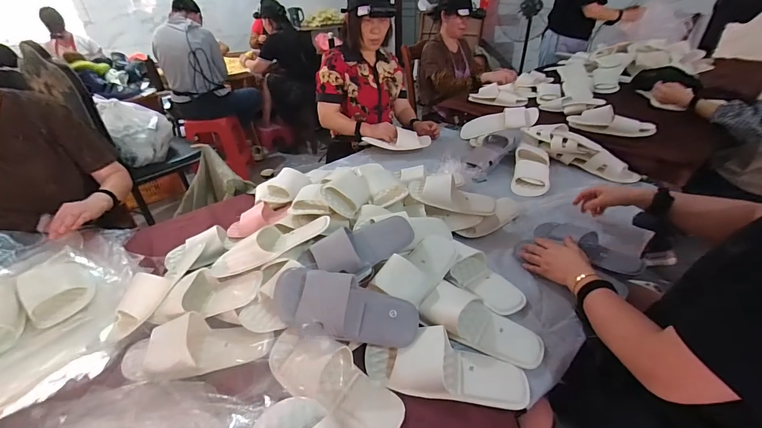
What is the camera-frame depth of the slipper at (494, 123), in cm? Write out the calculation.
Edge pixels: (460, 129), (539, 113)
Actual span parallel to the image plane: about 31.5 cm
Span in the image = sqrt((539 - 460)^2 + (129 - 113)^2) = 81 px
Focal length: about 340 px
Depth = focal length * actual span / span in the image = 340 * 31.5 / 81 = 132.2 cm
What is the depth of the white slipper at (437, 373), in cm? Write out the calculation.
Edge pixels: (364, 358), (528, 382)
Actual span parallel to the image plane: about 28.0 cm
Span in the image = sqrt((528 - 364)^2 + (382 - 358)^2) = 166 px
Depth = focal length * actual span / span in the image = 340 * 28.0 / 166 = 57.3 cm
